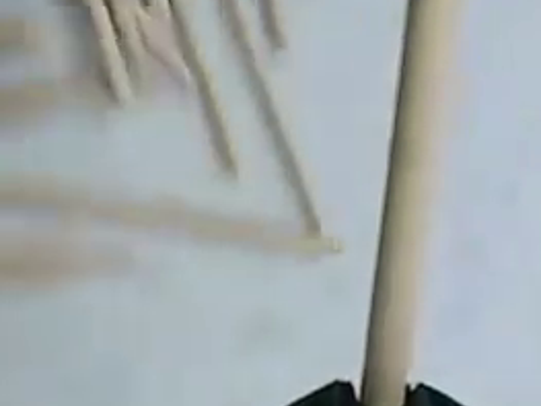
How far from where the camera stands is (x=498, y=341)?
0.29 metres

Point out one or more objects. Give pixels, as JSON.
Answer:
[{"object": "single chopstick", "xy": [430, 79]}]

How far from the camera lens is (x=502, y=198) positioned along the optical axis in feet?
0.95

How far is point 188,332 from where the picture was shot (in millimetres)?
285

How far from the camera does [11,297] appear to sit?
28.5 centimetres

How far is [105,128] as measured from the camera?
28.8cm

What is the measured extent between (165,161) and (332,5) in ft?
0.23

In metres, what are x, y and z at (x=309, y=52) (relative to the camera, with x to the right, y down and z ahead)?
(0.012, -0.046, 0.292)

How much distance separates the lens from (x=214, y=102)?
0.29 meters

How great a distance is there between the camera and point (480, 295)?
0.944 ft

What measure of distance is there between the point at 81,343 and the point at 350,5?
12.9 cm

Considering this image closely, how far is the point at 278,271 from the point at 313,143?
1.60 inches

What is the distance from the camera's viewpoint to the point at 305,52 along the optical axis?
292mm

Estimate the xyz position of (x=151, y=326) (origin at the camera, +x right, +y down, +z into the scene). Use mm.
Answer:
(-35, 37, 285)
